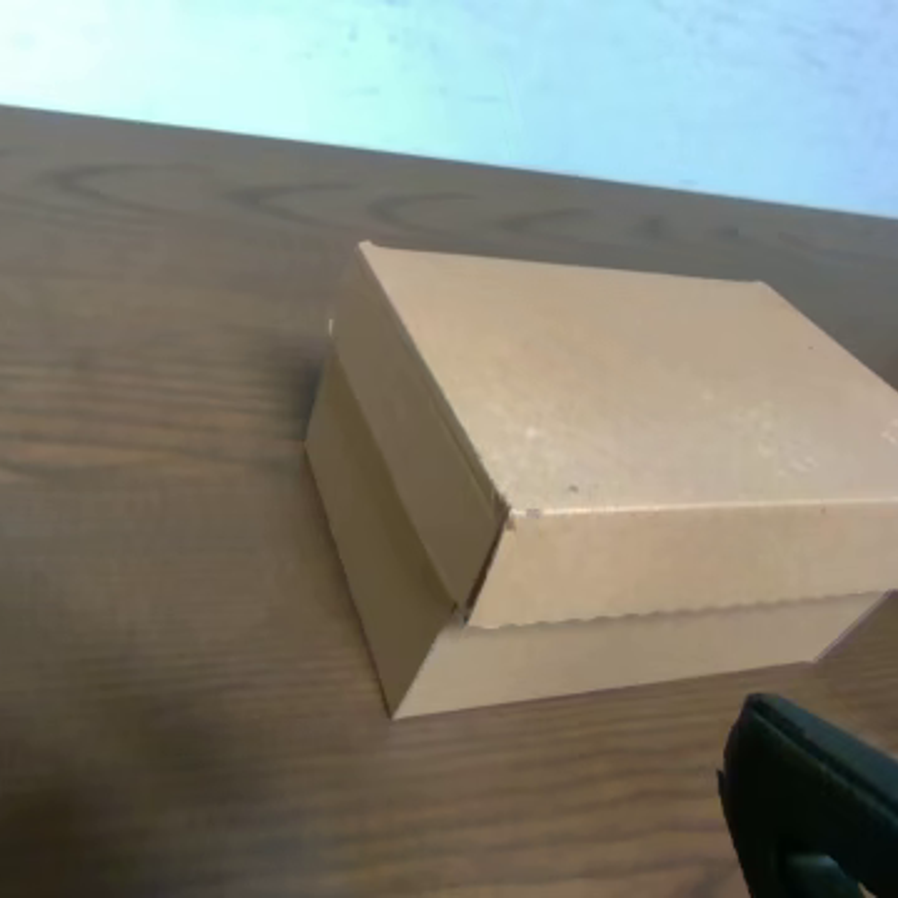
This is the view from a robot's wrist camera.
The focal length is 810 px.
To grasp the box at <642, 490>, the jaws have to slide right.
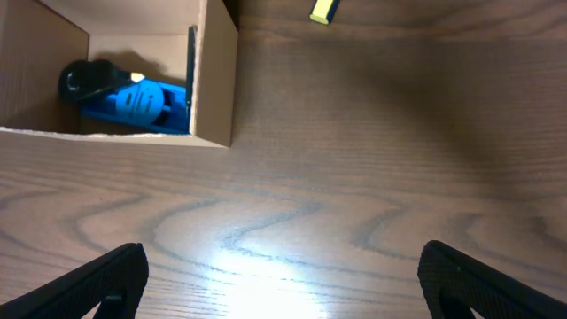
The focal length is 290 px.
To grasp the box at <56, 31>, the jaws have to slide left.
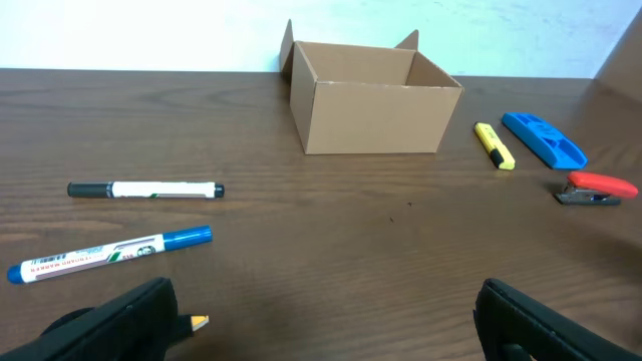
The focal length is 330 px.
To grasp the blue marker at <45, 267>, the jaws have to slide left.
